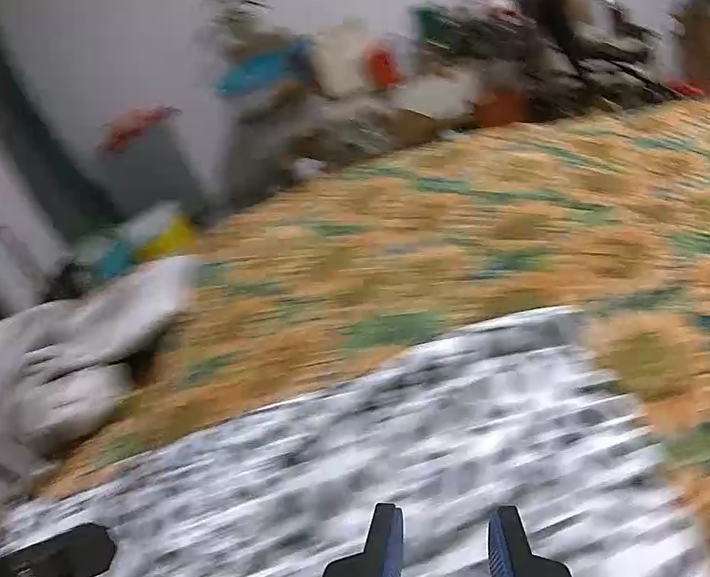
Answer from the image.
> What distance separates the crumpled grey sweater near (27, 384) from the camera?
Roughly 36.4 centimetres.
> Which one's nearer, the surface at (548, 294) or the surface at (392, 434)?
The surface at (392, 434).
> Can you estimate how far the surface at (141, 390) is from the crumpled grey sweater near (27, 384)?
Roughly 12.2 centimetres.
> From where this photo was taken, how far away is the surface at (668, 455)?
Roughly 16.9 centimetres.
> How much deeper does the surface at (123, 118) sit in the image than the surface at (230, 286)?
Roughly 209.8 centimetres.
